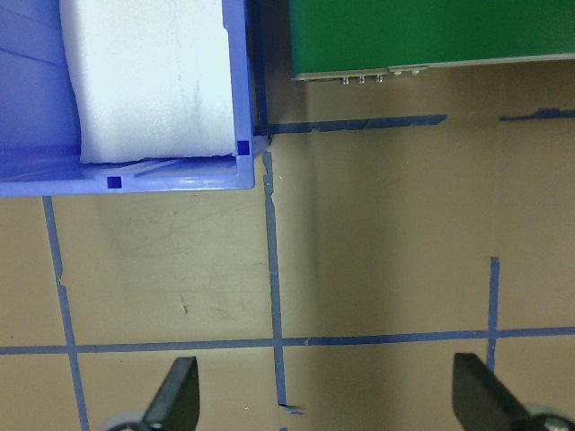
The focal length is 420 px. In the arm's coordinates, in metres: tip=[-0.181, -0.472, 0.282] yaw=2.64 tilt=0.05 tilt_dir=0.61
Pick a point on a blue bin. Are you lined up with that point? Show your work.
Blue bin: pixel (40, 165)
Where the gripper would land: (309, 228)
Offset right in the picture ~ -0.229 m
Offset up in the picture ~ 0.075 m
Picture right, in the arm's axes = (cos(yaw), sin(yaw)) = (cos(2.64), sin(2.64)) = (-0.877, 0.481)
Picture up, in the arm's axes = (-sin(yaw), cos(yaw)) = (-0.481, -0.877)
Move = offset right * picture right + offset up * picture up = -0.229 * (-0.877, 0.481) + 0.075 * (-0.481, -0.877) = (0.165, -0.176) m
New position = tip + move = (-0.181, -0.472) + (0.165, -0.176) = (-0.016, -0.648) m
Length of the move = sqrt(0.165**2 + (-0.176)**2) = 0.241 m
Lined up (within 0.02 m)? 0.241 >= 0.02, so no
